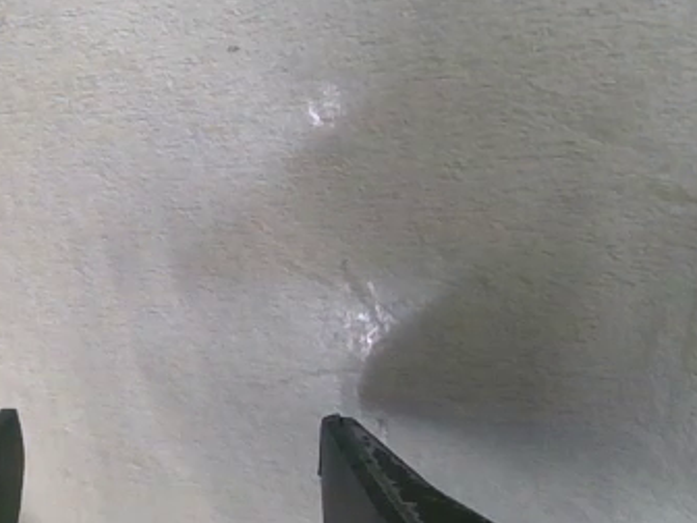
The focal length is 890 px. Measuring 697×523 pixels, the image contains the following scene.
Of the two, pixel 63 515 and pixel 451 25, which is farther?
pixel 63 515

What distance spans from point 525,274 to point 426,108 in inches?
1.13

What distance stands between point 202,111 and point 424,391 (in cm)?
5.9

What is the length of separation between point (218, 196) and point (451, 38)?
0.047 meters

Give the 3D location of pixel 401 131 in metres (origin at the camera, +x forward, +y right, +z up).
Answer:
(0.134, 0.007, 0.019)

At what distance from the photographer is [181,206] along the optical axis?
0.154m

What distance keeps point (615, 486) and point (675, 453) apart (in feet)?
0.037

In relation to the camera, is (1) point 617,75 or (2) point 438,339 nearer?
(1) point 617,75

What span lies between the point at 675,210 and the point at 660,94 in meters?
0.016

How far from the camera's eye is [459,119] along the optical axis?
131mm

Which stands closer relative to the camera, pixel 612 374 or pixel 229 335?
pixel 612 374

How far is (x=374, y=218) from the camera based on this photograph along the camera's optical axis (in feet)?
0.465

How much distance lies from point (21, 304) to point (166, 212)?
47 millimetres

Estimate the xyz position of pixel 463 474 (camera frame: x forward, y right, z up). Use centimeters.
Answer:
(15.6, 1.9, -3.6)

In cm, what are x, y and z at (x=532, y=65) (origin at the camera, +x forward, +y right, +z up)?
(12.4, 2.4, 2.6)

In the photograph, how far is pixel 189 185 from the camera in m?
0.152

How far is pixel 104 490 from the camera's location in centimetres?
19.5

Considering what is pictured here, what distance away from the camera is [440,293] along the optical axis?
5.65 inches

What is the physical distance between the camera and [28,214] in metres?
0.169

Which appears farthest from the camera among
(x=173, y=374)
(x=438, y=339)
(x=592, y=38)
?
(x=173, y=374)

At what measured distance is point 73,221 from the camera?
6.49 inches

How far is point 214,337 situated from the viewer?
0.164 metres

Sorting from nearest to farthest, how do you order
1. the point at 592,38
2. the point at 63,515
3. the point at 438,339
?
1. the point at 592,38
2. the point at 438,339
3. the point at 63,515
